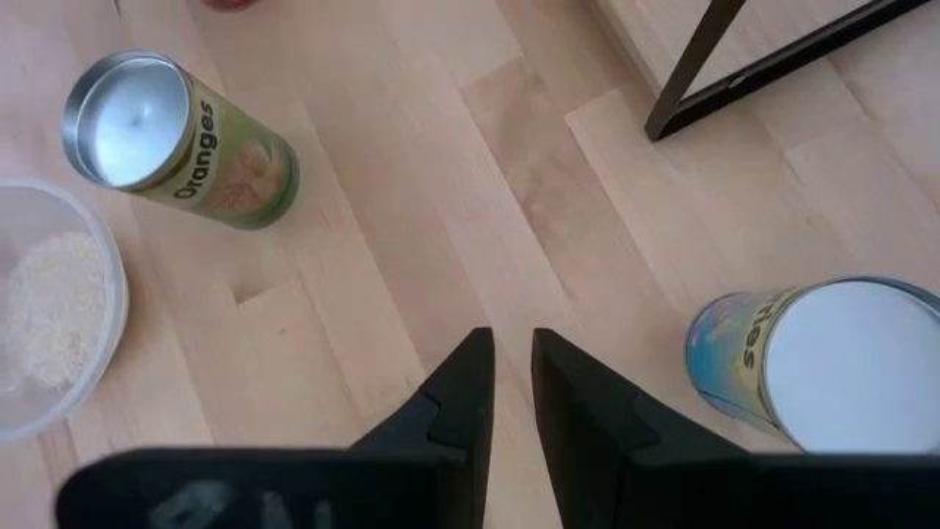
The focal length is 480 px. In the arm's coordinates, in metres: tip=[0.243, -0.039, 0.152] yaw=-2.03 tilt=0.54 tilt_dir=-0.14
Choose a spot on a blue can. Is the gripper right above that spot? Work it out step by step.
Blue can: at (823, 366)
Spot straight below the gripper: (543, 340)
Offset right in the image ≈ 0.097 m
Offset up in the image ≈ -0.008 m
Image right, in the arm's axes = (cos(yaw), sin(yaw)) = (cos(-2.03), sin(-2.03)) = (-0.443, -0.896)
Image up, in the arm's axes = (-sin(yaw), cos(yaw)) = (0.896, -0.443)
Move = offset right · image right + offset up · image up = 0.097 · (-0.443, -0.896) + (-0.008) · (0.896, -0.443) = (-0.050, -0.083) m
Target = tip + move = (0.243, -0.039) + (-0.050, -0.083) = (0.193, -0.122) m
Length of the move = √((-0.050)² + (-0.083)²) = 0.097 m
Lined up (within 0.02 m)? 0.097 ≥ 0.02, so no
